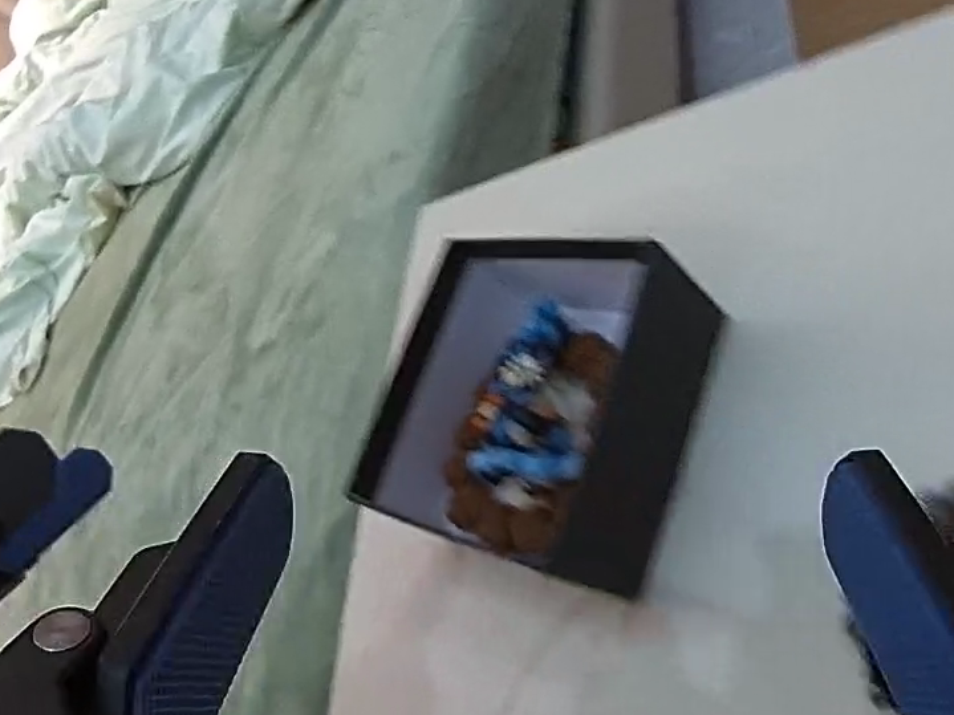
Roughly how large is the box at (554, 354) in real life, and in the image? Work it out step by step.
True size ≈ 11.9 cm
Endpoints: (491, 554), (591, 241)
Size in pixels = √((591 − 491)² + (554 − 241)²) = 329 px
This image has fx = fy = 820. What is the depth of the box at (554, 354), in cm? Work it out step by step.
Distance = focal length × true size / size in pixels = 820 × 11.9 / 329 = 29.7 cm
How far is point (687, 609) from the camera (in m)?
0.248
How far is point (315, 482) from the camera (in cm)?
39.6
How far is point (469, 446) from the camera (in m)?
0.325
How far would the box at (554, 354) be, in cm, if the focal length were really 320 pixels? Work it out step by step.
Distance = focal length × true size / size in pixels = 320 × 11.9 / 329 = 11.6 cm
